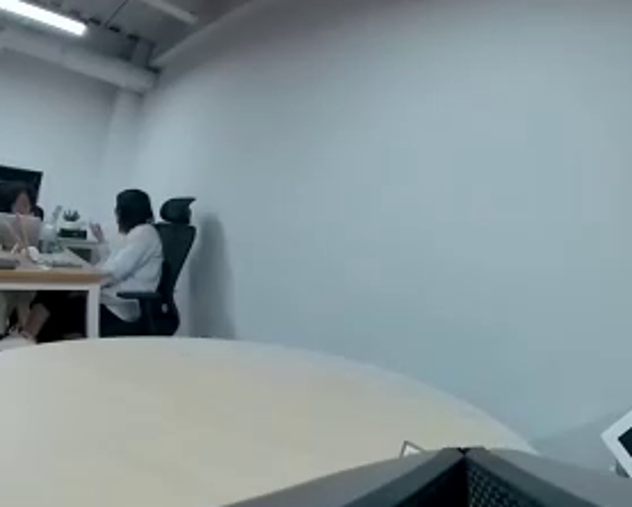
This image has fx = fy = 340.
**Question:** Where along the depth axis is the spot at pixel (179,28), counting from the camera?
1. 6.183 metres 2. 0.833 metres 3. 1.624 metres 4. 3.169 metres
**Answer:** 4.

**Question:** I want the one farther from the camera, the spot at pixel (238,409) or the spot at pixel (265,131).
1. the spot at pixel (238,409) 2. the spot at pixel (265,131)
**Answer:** 2.

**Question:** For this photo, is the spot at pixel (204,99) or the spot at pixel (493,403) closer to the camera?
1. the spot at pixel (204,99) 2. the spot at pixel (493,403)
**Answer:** 2.

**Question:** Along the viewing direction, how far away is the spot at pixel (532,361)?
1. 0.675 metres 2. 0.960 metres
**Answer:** 2.

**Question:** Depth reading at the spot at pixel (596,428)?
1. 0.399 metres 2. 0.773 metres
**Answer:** 2.

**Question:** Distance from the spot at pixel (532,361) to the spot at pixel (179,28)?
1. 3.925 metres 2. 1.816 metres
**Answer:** 1.

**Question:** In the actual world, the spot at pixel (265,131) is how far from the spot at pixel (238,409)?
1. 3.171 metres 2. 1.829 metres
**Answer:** 2.

